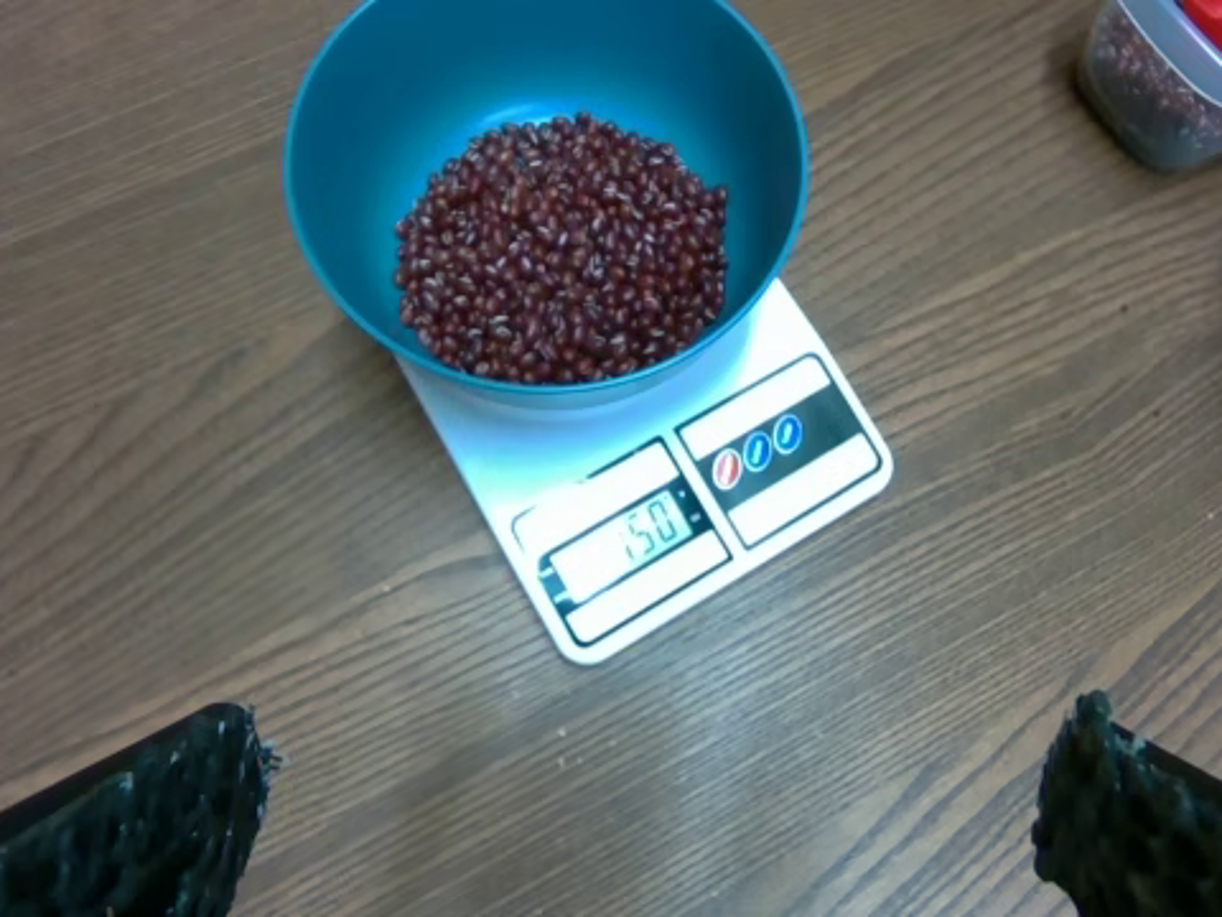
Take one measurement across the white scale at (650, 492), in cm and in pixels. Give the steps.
True span: about 15.1 cm
Edges: (490, 521), (819, 338)
Span in pixels = sqrt((819 - 490)^2 + (521 - 338)^2) = 376 px
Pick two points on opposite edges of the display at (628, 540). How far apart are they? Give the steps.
True span: about 5.2 cm
Edges: (564, 580), (682, 509)
Span in pixels = sqrt((682 - 564)^2 + (580 - 509)^2) = 138 px
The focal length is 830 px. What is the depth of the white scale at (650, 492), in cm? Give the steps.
Distance = focal length * true span / span in pixels = 830 * 15.1 / 376 = 33.3 cm
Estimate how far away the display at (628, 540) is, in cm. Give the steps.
Distance = focal length * true span / span in pixels = 830 * 5.2 / 138 = 31.3 cm
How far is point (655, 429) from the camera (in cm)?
32.5
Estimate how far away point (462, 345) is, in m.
0.30
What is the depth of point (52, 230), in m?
0.36
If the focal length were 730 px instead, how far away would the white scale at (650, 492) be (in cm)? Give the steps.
Distance = focal length * true span / span in pixels = 730 * 15.1 / 376 = 29.3 cm
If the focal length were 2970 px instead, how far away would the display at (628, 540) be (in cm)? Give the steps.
Distance = focal length * true span / span in pixels = 2970 * 5.2 / 138 = 111.9 cm
